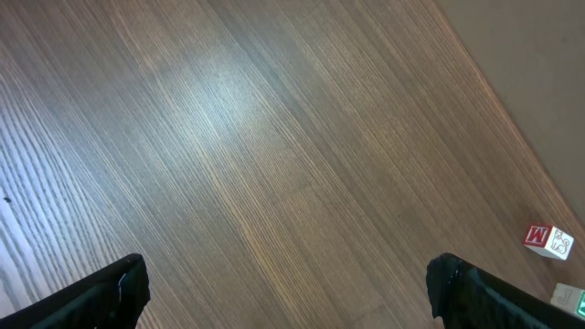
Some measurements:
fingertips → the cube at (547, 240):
39.7 centimeters.
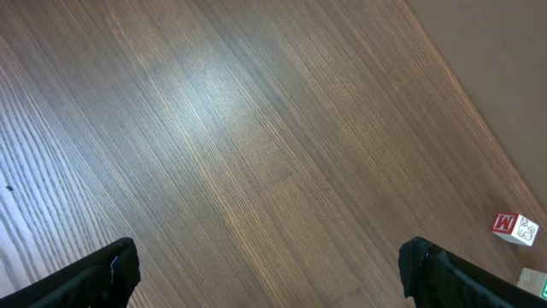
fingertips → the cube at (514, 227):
40.2 centimeters.
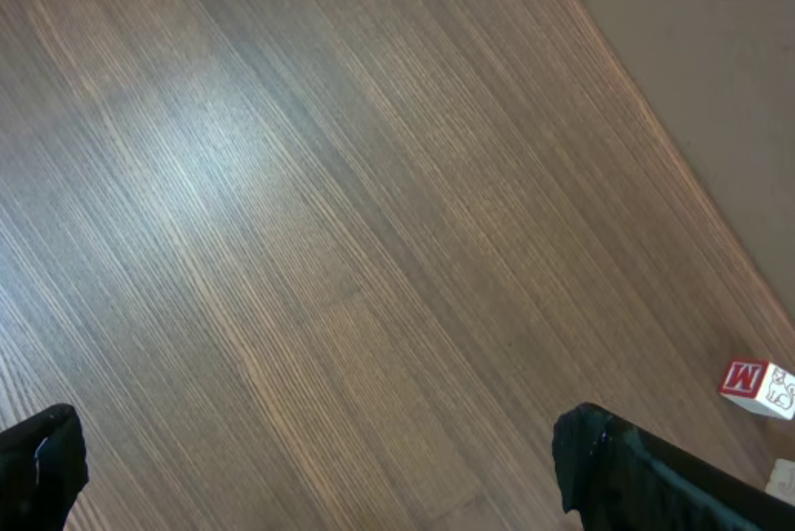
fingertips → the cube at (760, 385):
40.2 centimeters.
